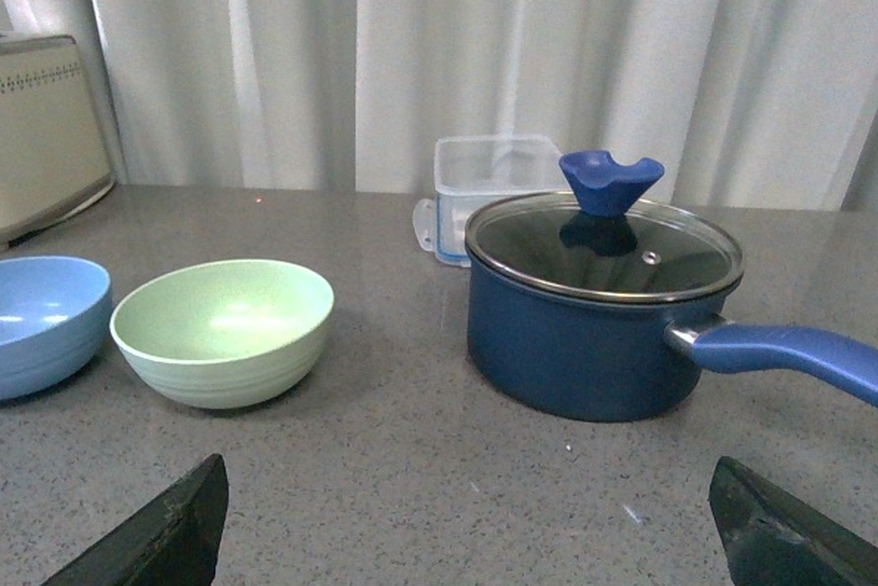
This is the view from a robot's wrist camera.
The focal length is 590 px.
Would the test x < width / 2 evaluate to true for the long blue handle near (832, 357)?
[1] no [2] yes
Answer: 1
Drag the long blue handle horizontally toward the nearest side edge of the frame. Which of its sides is at the back, left or right?
[1] right [2] left
Answer: 2
To put the green bowl near (223, 332) dead centre, is aiming the camera a bit more to the left the correct fix?
[1] no [2] yes
Answer: 2
